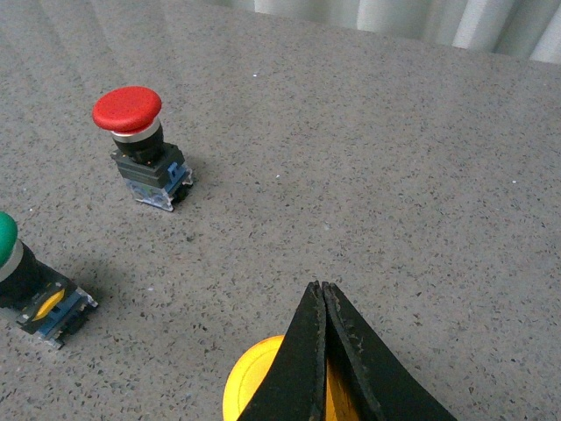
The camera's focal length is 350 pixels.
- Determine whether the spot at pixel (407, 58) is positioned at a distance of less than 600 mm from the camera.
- Yes.
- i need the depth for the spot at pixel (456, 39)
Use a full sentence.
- Along the camera's viewing axis, the spot at pixel (456, 39) is 392 mm out.
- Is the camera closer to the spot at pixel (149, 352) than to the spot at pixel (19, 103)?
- Yes.
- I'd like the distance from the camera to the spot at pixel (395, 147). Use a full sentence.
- Relative to the camera, the spot at pixel (395, 147) sits at a depth of 280 mm.
